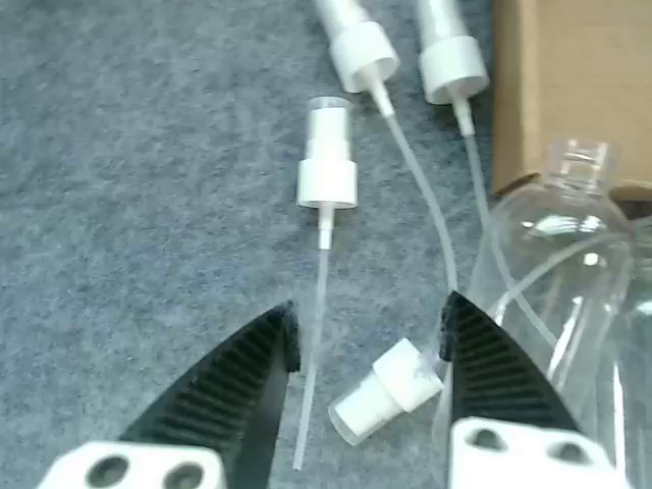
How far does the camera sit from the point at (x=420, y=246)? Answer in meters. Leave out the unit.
0.184
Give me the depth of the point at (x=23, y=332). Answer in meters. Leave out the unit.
0.199
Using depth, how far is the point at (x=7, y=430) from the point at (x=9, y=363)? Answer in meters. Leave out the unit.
0.029
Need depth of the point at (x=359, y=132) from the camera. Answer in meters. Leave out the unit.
0.189
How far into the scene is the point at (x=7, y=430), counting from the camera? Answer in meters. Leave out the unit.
0.198
